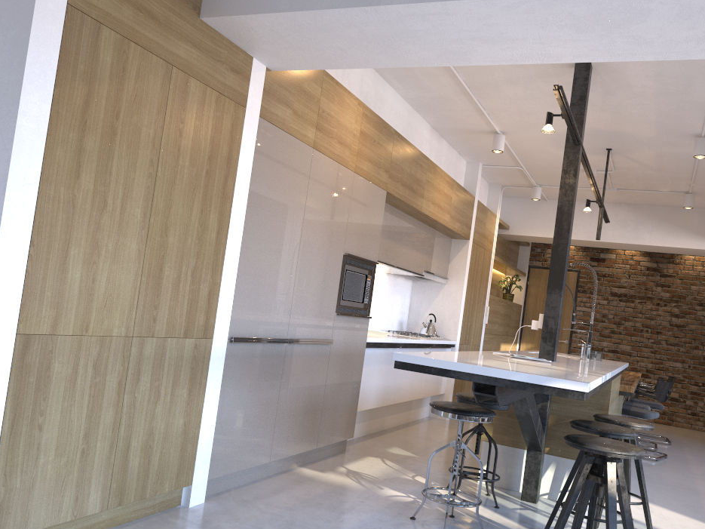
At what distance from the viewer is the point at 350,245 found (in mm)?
4619

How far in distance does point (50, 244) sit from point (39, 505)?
3.15 feet

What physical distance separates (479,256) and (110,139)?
5809mm

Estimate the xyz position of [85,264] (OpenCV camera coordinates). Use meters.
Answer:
(-1.01, 0.00, 2.54)

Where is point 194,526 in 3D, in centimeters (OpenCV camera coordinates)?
(-72, 118, 300)

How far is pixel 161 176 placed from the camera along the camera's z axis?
2870 mm

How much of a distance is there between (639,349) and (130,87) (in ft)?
29.8

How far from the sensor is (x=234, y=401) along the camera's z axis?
3.52m

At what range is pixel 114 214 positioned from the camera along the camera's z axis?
265 cm

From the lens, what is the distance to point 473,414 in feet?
11.0

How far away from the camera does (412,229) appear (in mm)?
6290

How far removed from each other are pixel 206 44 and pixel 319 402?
2.39m

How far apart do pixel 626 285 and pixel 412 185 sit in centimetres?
587

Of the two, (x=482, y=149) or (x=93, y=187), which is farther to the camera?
(x=482, y=149)

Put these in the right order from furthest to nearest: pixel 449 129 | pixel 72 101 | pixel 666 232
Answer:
pixel 666 232, pixel 449 129, pixel 72 101

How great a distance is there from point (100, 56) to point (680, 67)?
3.52 m

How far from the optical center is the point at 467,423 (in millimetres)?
7202

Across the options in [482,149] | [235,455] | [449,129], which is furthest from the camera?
[482,149]

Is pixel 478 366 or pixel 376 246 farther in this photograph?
pixel 376 246

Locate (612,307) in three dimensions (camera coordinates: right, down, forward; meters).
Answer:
(3.96, 0.65, 10.12)

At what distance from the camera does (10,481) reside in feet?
7.61

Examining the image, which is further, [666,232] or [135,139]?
[666,232]

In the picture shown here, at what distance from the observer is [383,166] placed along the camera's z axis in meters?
5.01
